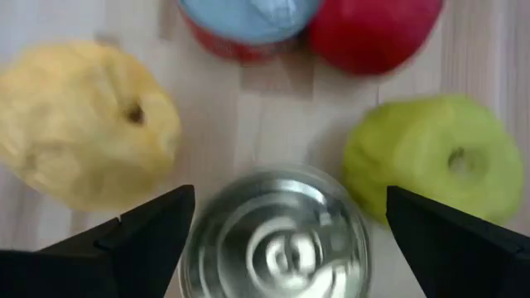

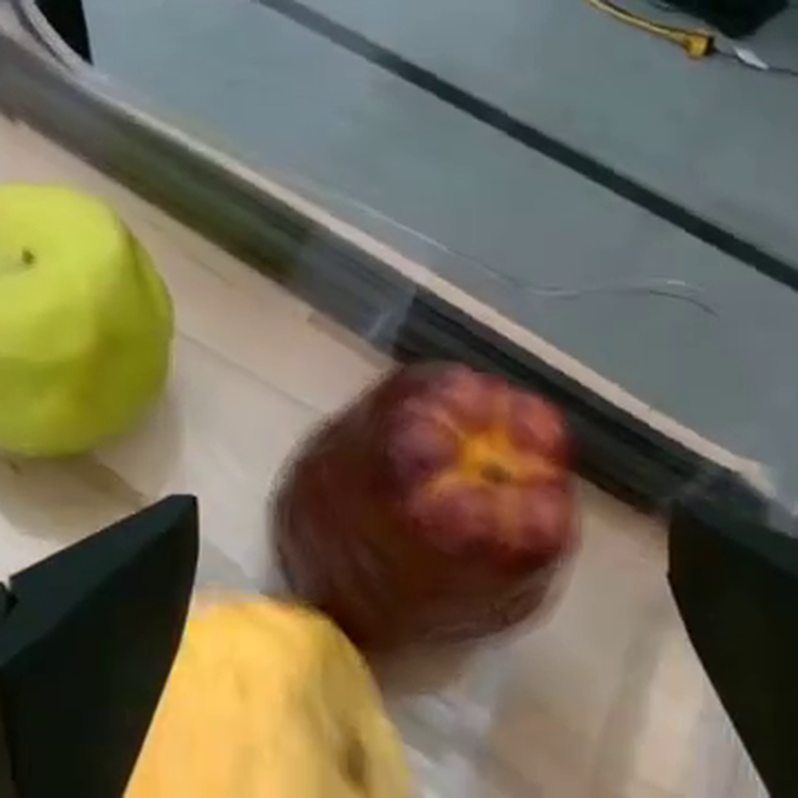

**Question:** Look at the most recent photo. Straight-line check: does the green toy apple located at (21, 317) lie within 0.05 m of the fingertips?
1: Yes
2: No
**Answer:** 2

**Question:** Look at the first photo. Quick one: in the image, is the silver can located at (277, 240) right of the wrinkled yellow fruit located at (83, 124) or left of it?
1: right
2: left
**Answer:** 1

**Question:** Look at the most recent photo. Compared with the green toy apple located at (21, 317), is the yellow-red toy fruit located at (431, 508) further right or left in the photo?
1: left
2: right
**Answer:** 2

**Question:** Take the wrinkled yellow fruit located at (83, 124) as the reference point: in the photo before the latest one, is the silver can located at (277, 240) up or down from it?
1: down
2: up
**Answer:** 1

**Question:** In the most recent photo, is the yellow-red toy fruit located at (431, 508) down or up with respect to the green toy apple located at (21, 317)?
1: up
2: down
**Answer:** 2

